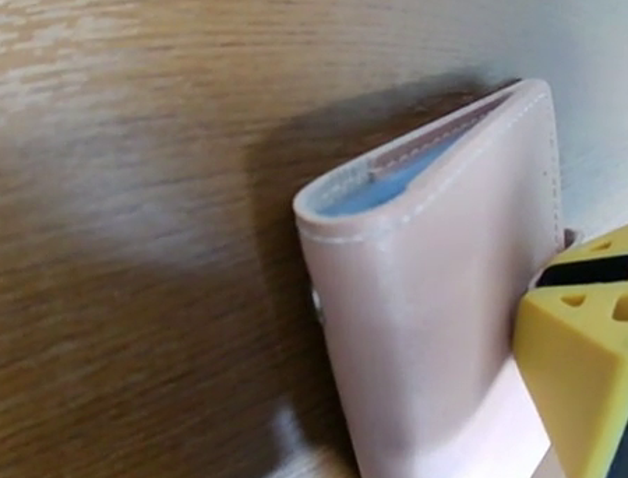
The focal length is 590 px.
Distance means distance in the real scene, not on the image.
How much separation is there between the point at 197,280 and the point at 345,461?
0.05 metres

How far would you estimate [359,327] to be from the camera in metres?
0.08

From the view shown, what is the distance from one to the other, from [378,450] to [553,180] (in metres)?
0.07

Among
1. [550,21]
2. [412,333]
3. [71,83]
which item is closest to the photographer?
[71,83]

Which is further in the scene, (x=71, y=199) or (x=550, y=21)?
(x=550, y=21)

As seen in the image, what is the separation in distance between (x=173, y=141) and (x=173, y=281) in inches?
0.72

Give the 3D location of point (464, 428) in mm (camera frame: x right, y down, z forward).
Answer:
(27, 35, 102)

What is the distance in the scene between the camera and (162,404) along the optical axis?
79 mm

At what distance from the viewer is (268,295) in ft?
0.29

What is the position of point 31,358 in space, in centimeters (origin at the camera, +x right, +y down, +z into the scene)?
(-3.5, 1.5, 6.5)

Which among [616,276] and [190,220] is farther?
[616,276]

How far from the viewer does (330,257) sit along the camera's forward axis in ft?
0.25

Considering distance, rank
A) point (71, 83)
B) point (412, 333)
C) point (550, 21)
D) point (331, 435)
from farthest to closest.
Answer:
point (550, 21) > point (331, 435) > point (412, 333) > point (71, 83)

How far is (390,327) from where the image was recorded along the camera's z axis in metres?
0.08

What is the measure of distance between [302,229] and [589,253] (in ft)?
0.23

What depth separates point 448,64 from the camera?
10.4cm

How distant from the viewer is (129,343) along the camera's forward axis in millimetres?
74

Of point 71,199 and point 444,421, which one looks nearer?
point 71,199

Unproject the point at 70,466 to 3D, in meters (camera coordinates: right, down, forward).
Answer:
(-0.034, 0.031, 0.071)

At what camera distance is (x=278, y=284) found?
8.9 centimetres

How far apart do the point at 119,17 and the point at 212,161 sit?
0.02 m

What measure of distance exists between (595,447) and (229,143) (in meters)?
0.07

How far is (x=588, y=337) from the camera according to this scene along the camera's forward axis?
0.09 meters
